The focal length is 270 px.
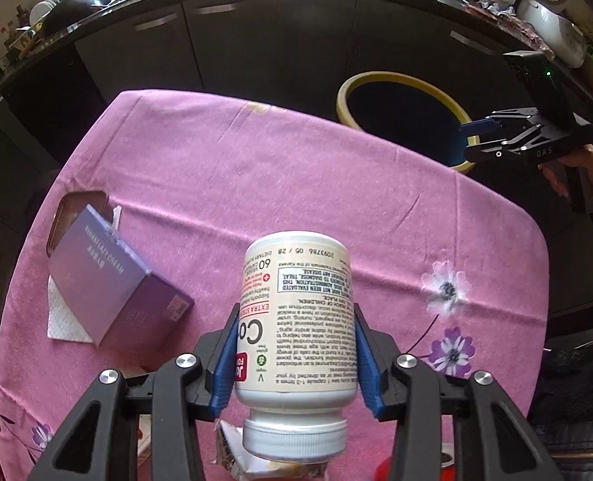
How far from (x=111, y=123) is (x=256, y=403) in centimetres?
32.6

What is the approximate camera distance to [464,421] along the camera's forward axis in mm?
54

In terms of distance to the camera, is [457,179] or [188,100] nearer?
[457,179]

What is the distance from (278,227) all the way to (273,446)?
0.163 meters

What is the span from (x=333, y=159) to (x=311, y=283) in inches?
6.96

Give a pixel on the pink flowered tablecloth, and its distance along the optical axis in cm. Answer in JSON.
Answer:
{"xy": [298, 178], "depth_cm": 22.7}

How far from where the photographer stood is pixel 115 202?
216 mm

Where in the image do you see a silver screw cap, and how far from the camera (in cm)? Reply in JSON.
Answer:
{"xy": [295, 437], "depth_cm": 6.3}

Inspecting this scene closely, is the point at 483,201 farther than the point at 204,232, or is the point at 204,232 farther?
the point at 483,201

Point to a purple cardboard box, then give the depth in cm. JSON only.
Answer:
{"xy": [115, 282], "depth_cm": 11.3}

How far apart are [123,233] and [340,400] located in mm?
222

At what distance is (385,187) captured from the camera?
0.741 feet

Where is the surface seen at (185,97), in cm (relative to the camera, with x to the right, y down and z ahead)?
(-13.1, -17.1, 26.4)

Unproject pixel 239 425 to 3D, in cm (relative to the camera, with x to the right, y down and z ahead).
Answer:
(-4.0, 12.9, 15.1)

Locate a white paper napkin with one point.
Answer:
(61, 320)

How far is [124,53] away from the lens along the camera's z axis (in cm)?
50.3

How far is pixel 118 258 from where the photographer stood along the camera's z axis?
11.8 centimetres

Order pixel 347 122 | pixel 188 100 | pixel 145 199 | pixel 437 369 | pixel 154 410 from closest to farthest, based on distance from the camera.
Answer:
pixel 154 410, pixel 437 369, pixel 145 199, pixel 188 100, pixel 347 122

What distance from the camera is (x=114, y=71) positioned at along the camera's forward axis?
0.553 m

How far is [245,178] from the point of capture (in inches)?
8.91

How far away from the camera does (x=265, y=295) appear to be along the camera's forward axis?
86 millimetres

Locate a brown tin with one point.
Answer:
(77, 209)
